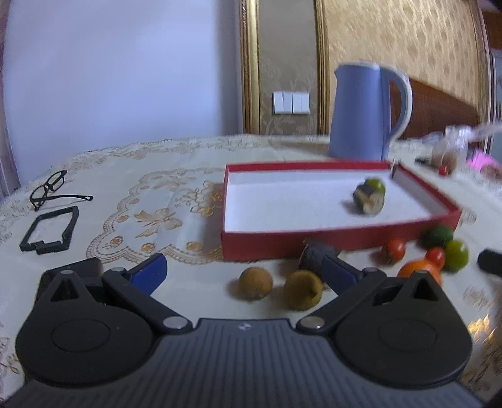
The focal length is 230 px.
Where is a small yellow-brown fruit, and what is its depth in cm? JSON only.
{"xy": [255, 281], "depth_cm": 16.8}
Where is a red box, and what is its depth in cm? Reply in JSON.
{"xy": [276, 206], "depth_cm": 30.7}
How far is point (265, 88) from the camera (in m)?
0.899
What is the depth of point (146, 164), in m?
0.499
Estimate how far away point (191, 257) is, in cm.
22.0
